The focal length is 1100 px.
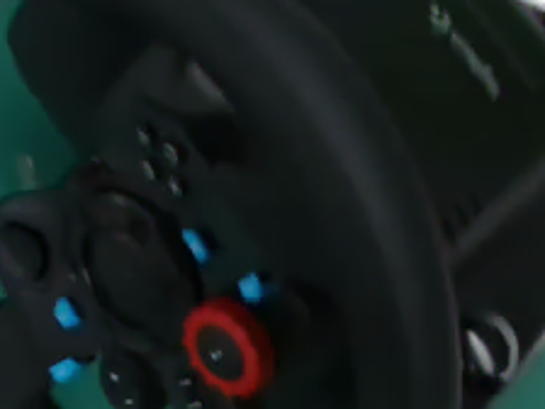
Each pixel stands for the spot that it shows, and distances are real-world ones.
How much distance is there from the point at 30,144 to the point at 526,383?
278 millimetres

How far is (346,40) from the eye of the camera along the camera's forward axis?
0.45 meters

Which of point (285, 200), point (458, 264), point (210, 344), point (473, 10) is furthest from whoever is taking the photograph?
point (473, 10)

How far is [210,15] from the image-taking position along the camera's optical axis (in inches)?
11.88

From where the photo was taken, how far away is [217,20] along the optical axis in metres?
0.30

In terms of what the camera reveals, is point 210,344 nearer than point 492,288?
Yes

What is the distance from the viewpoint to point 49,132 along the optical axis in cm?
56.6

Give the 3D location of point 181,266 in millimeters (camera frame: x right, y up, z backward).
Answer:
(-31, -21, -373)

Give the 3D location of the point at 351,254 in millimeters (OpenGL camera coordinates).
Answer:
(21, -13, -297)

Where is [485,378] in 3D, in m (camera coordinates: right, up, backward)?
(0.083, -0.069, -0.438)

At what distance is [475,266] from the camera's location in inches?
17.29

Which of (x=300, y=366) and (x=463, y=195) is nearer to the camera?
(x=300, y=366)

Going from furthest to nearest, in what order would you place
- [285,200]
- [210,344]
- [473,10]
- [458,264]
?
1. [473,10]
2. [458,264]
3. [210,344]
4. [285,200]

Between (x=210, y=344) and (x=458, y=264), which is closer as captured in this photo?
(x=210, y=344)

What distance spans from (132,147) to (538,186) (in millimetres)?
185

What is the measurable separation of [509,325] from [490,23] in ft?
0.45

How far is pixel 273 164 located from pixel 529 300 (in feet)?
0.62

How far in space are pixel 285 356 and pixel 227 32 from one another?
12.4 cm

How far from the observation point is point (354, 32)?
0.46 meters

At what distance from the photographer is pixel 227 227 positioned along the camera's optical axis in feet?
1.18

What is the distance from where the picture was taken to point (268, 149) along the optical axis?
306 millimetres

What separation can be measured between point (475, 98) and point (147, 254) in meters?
0.17

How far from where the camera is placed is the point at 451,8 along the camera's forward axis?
490 millimetres
